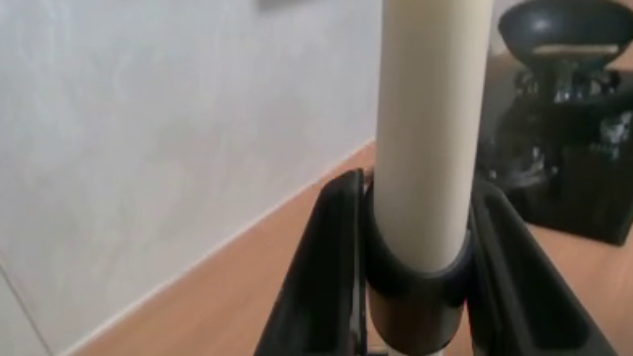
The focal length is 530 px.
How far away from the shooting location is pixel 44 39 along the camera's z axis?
1.674 ft

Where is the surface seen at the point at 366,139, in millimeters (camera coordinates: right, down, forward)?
(93, -71, 983)

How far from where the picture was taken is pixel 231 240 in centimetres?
75.6

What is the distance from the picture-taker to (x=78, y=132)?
21.68 inches

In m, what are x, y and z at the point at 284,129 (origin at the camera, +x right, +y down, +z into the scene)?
(-0.046, -0.070, 0.798)

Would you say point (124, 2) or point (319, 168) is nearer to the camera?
point (124, 2)

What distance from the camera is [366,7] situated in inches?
35.42

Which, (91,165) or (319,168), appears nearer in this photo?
(91,165)

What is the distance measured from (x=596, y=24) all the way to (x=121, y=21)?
880mm

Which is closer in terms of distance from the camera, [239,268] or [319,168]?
[239,268]

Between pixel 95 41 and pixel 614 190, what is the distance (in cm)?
69.0

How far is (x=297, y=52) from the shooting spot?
0.786 m

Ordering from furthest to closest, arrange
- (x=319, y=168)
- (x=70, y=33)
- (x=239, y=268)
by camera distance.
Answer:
(x=319, y=168), (x=239, y=268), (x=70, y=33)

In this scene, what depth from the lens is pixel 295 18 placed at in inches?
30.26

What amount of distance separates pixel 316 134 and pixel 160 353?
16.90 inches

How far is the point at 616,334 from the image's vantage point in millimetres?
492

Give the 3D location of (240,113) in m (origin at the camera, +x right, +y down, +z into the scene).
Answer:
(-0.099, -0.084, 0.721)

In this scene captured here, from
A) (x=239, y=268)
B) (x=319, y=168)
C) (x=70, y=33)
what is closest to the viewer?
(x=70, y=33)

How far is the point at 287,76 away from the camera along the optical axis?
0.781m

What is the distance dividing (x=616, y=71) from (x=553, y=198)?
0.436 m

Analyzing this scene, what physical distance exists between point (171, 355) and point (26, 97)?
0.282 m

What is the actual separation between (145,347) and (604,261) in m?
0.537

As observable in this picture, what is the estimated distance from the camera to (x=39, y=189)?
1.745 feet
